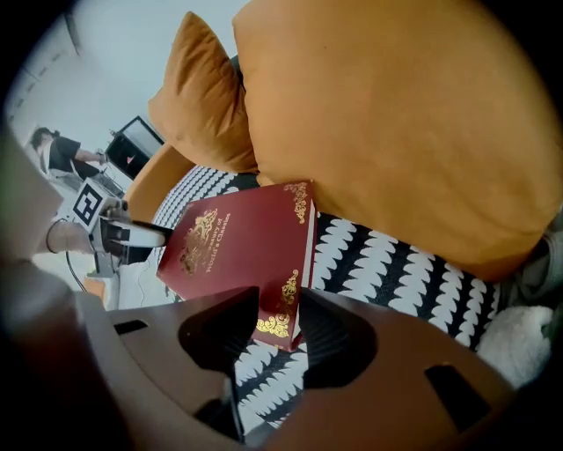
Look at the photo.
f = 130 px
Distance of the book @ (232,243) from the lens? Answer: About 5.3 inches
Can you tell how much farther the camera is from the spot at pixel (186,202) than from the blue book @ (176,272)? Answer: No blue book in this image
